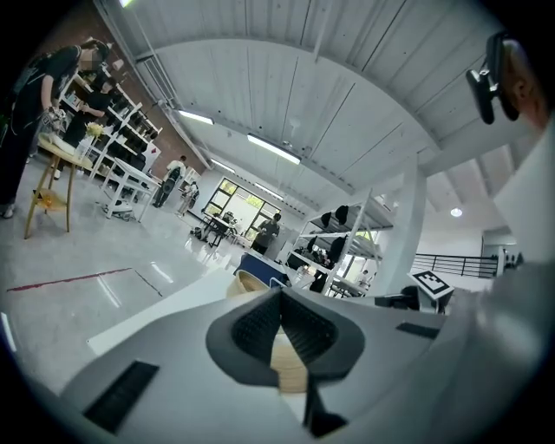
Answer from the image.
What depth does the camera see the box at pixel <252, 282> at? roughly 0.49 metres
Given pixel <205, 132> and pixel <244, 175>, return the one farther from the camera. pixel <244, 175>
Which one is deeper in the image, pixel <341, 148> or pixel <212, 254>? pixel <212, 254>
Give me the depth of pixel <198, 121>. roughly 3.01 metres
